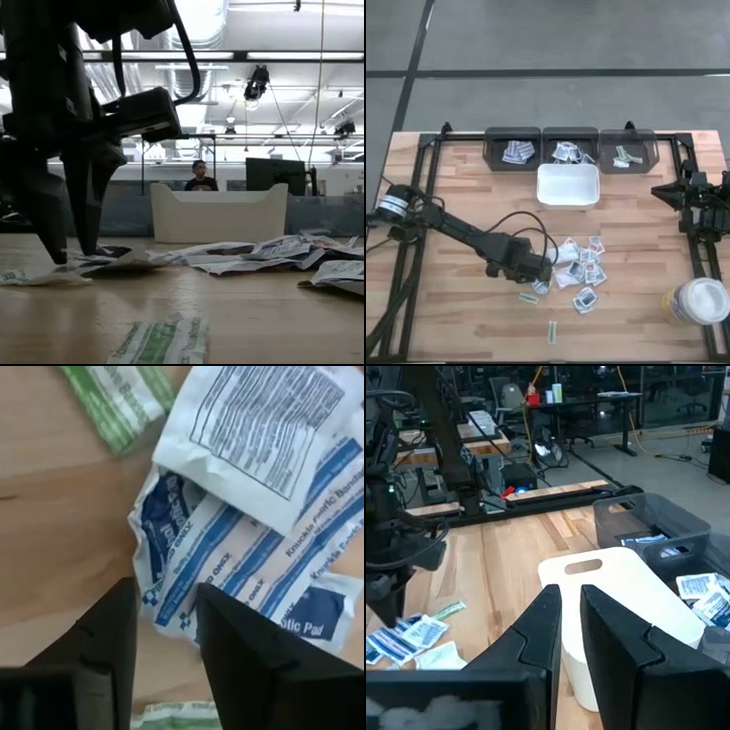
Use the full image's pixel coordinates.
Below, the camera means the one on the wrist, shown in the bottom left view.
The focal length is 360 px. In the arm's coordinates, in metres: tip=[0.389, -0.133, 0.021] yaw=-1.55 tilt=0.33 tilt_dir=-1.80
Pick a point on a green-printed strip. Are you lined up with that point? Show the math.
Green-printed strip: at (102, 387)
Going straight down, the gripper lands at: (168, 594)
Offset right in the picture ≈ -0.016 m
Offset up in the picture ≈ 0.059 m
Picture right, in the arm's axes = (cos(yaw), sin(yaw)) = (cos(-1.55), sin(-1.55)) = (0.021, -1.000)
Picture up, in the arm's axes = (-sin(yaw), cos(yaw)) = (1.000, 0.021)
Move = offset right * picture right + offset up * picture up = -0.016 * (0.021, -1.000) + 0.059 * (1.000, 0.021) = (0.059, 0.017) m
New position = tip + move = (0.389, -0.133) + (0.059, 0.017) = (0.448, -0.116) m
Distance to move = sqrt(0.059^2 + 0.017^2) = 0.061 m
Lined up (within 0.02 m)? 0.061 >= 0.02, so no
